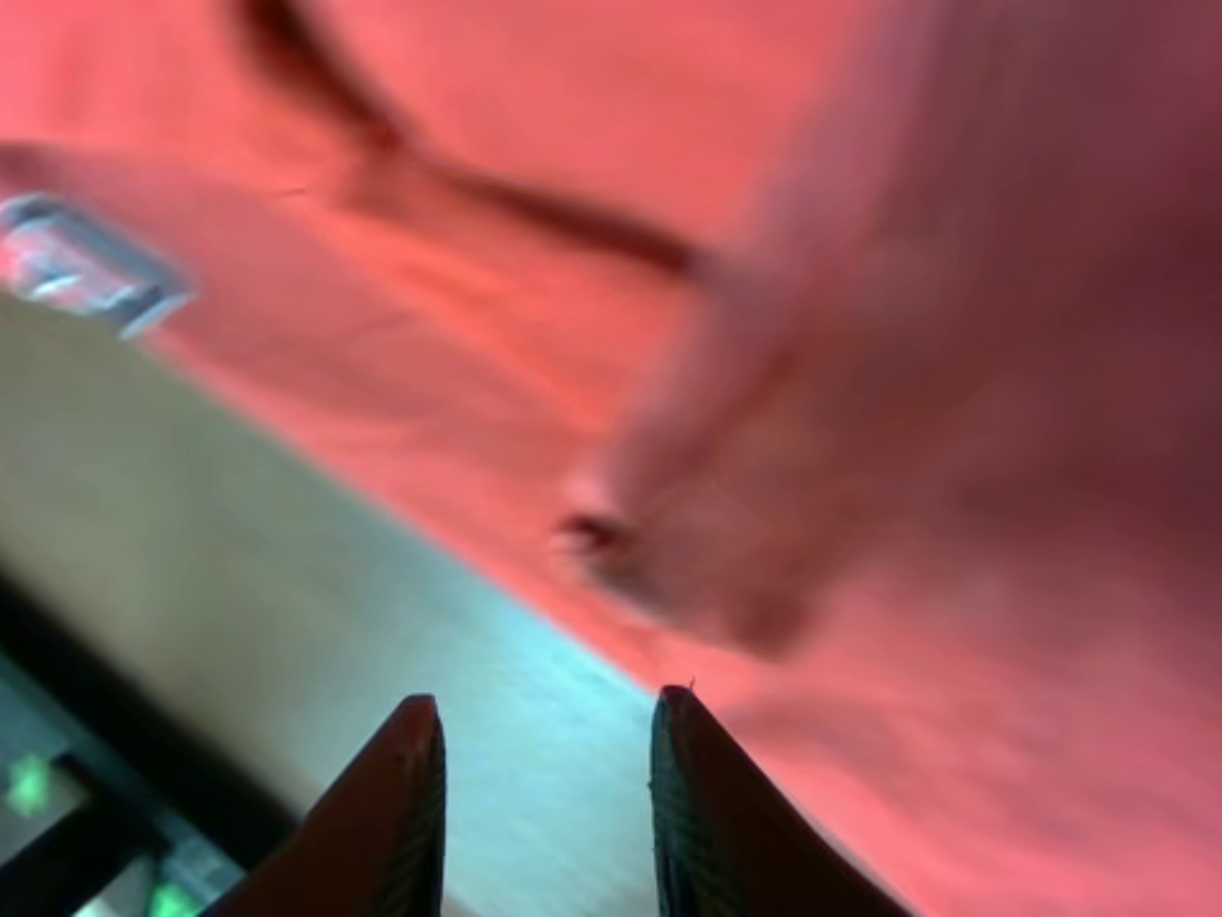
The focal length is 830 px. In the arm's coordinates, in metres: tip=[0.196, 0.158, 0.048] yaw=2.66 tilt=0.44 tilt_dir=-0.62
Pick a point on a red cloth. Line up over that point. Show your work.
Red cloth: at (1022, 390)
Going straight down, the gripper lands at: (674, 560)
Offset right in the image: about 0.046 m
Offset up in the image: about 0.035 m
Image right, in the arm's axes = (cos(yaw), sin(yaw)) = (cos(2.66), sin(2.66)) = (-0.886, 0.463)
Image up, in the arm's axes = (-sin(yaw), cos(yaw)) = (-0.463, -0.886)
Move = offset right * image right + offset up * image up = 0.046 * (-0.886, 0.463) + 0.035 * (-0.463, -0.886) = (-0.057, -0.010) m
Target = tip + move = (0.196, 0.158) + (-0.057, -0.010) = (0.139, 0.148) m
Distance to move = sqrt((-0.057)^2 + (-0.010)^2) = 0.058 m
Already lined up (within 0.02 m)? 0.058 >= 0.02, so no
